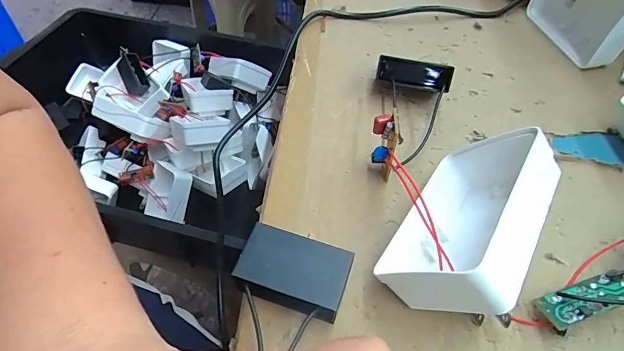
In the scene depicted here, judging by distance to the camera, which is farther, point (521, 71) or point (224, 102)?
point (224, 102)

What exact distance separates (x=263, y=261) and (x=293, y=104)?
0.123 metres

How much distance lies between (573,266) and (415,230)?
0.084 m

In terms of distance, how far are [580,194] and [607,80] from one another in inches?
5.24

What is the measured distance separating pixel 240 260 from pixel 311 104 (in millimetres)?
131

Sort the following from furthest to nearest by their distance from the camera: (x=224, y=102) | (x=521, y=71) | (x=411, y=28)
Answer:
(x=224, y=102) > (x=411, y=28) > (x=521, y=71)

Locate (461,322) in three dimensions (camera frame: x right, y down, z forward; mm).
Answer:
(67, 66, 175)

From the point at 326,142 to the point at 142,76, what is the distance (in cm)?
36.7

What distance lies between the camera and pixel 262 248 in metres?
0.175

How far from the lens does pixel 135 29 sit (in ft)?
2.083

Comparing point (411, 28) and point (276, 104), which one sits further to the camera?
point (276, 104)

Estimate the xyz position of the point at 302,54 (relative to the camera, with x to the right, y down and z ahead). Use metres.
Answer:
(-0.007, -0.092, 0.298)

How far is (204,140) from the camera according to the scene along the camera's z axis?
0.430 m

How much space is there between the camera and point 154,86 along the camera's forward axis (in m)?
0.521

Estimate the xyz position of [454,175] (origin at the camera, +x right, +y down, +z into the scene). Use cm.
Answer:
(7.9, 0.0, 21.7)

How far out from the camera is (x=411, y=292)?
0.531ft

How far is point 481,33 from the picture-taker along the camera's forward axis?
1.077ft

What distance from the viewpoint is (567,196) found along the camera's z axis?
0.727ft

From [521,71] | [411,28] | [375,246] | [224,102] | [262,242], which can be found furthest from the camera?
[224,102]

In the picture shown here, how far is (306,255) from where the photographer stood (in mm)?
175

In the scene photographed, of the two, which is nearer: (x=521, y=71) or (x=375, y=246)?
(x=375, y=246)

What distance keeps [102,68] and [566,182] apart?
2.123 feet

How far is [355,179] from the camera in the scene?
0.739ft
